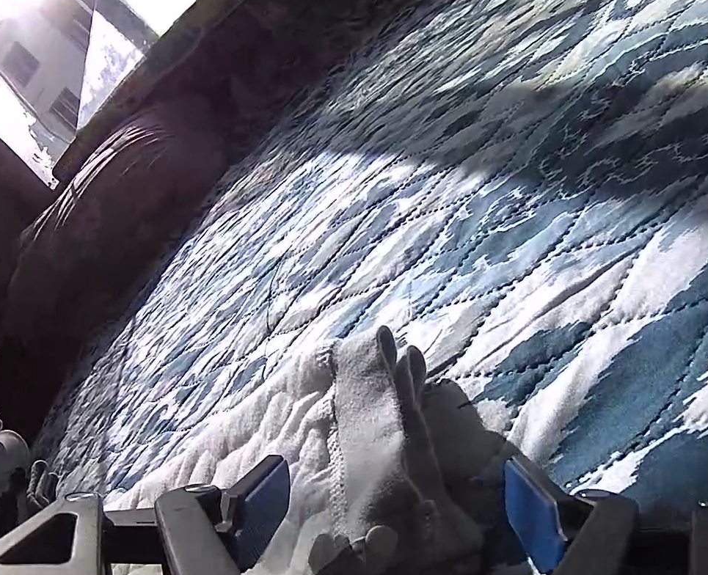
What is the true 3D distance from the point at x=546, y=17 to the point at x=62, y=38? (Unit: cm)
Straight line: 161.7 cm.
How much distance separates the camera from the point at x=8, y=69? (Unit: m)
I'd say 1.463 m.
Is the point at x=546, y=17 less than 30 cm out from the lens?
No.
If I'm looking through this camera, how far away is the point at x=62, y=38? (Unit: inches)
That's 57.0 in.
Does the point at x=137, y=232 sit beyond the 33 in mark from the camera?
Yes.
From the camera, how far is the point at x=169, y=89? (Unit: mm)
1520 mm.
